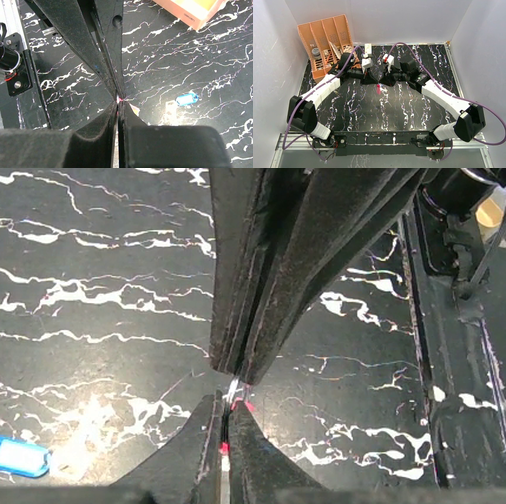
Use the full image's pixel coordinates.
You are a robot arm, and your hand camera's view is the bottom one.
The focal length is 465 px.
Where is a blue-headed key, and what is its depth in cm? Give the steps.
Location: (13, 455)
Edges: (10, 474), (17, 438)
Size in the image = √((17 − 10)² + (474 − 438)²) = 37 px
Actual size ≈ 2.4 cm
Depth = focal length × actual size / size in the image = 465 × 2.4 / 37 = 30.2 cm
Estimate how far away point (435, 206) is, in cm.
48.3
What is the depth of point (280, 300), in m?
0.115
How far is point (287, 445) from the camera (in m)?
0.361
